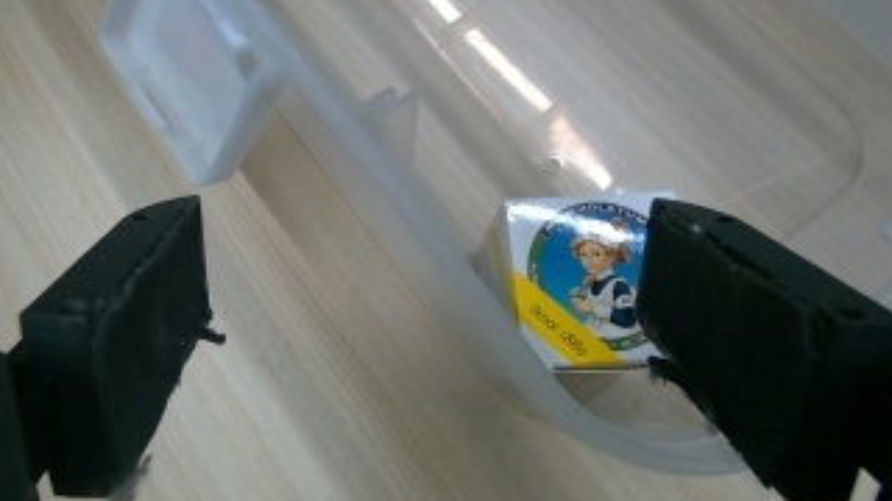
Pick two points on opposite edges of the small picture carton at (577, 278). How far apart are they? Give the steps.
True size ~ 4.3 cm
Opposite edges: (577, 199), (577, 368)
Apparent size = 368 - 199 = 169 px
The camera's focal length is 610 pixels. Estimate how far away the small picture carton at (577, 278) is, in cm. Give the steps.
Distance from the camera = focal length * true size / apparent size = 610 * 4.3 / 169 = 15.5 cm
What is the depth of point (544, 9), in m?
0.25
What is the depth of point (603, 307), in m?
0.15
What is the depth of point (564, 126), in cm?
23.7
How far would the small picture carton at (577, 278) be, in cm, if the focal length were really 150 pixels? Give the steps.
Distance from the camera = focal length * true size / apparent size = 150 * 4.3 / 169 = 3.8 cm
